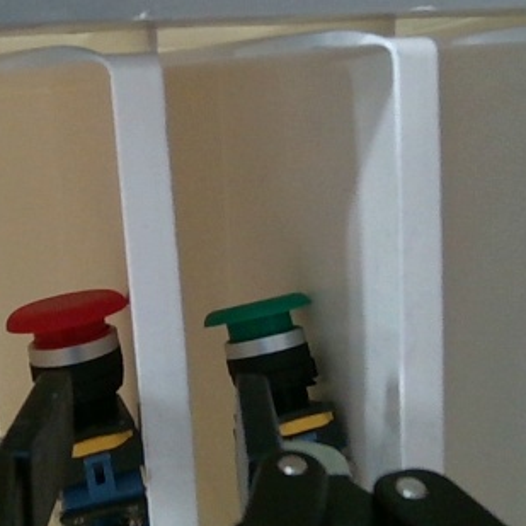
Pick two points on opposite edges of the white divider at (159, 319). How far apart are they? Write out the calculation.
Physical size ≈ 1.2 cm
Edges: (132, 322), (183, 317)
Size in pixels = √((183 - 132)² + (322 - 317)²) = 51 px
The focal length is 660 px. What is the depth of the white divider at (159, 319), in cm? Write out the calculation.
Depth = focal length · physical size / size in pixels = 660 · 1.2 / 51 = 15.5 cm
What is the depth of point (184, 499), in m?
0.16
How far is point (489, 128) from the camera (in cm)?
20.8
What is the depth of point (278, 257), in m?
0.25
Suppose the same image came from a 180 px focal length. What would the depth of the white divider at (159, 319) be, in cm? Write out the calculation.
Depth = focal length · physical size / size in pixels = 180 · 1.2 / 51 = 4.2 cm
